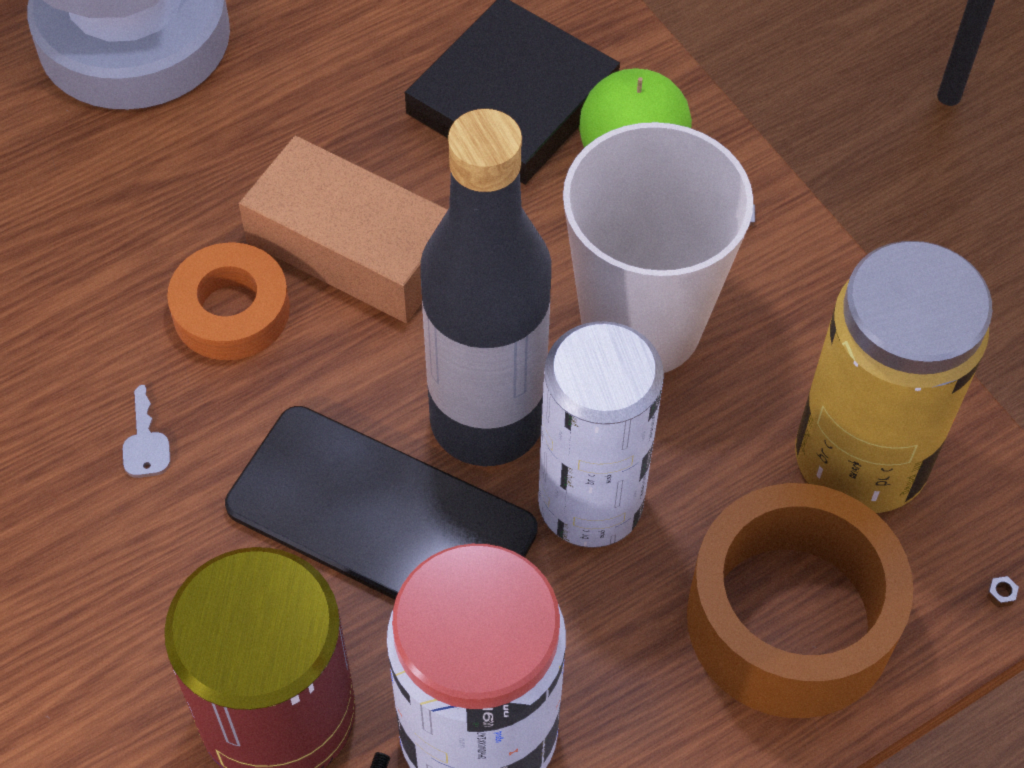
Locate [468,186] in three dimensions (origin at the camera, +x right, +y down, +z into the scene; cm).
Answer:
(-1.8, -8.2, 74.5)

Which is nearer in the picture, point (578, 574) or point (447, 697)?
point (447, 697)

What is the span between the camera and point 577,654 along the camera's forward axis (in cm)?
86.9

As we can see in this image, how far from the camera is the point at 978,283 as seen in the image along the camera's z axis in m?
0.801

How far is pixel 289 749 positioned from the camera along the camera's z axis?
2.599 feet

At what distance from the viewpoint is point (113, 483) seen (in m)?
0.915

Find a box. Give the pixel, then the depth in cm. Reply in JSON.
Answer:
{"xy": [513, 80], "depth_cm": 102.5}

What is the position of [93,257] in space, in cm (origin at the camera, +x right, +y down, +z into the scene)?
(-23.0, -6.9, 98.6)

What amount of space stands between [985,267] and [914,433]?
1.206 metres

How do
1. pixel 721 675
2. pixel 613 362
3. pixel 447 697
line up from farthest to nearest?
pixel 721 675 → pixel 613 362 → pixel 447 697

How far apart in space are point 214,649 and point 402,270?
0.261 meters

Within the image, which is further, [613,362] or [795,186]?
[795,186]

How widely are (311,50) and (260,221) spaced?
150 mm

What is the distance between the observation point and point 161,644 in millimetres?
870

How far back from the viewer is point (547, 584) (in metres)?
0.743

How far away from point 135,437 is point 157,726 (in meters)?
0.156

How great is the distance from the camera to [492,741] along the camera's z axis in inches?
29.69

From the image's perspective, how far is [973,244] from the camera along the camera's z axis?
1997mm
